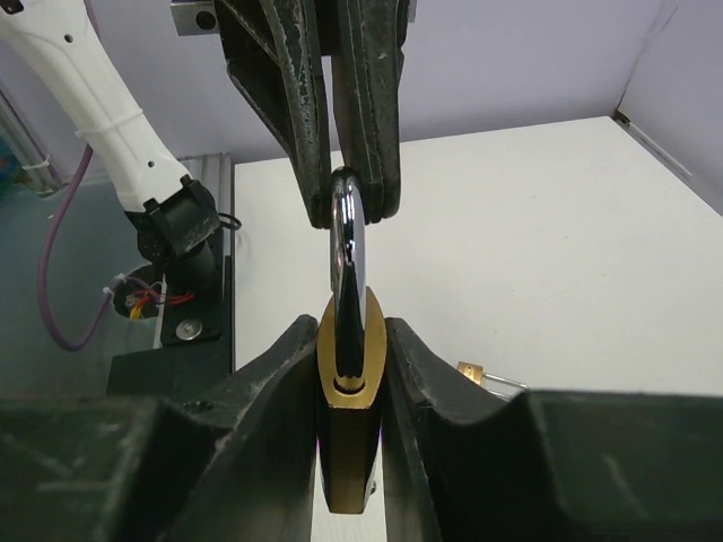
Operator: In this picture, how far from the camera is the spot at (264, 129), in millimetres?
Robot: 764 millimetres
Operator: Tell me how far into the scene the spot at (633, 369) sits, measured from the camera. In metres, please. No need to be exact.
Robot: 0.48 metres
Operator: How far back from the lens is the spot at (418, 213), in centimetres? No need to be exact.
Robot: 66 centimetres
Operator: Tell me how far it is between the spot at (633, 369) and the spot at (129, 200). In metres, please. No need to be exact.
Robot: 0.56 metres
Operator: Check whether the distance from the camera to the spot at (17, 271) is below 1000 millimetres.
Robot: yep
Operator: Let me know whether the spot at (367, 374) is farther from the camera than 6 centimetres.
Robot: yep
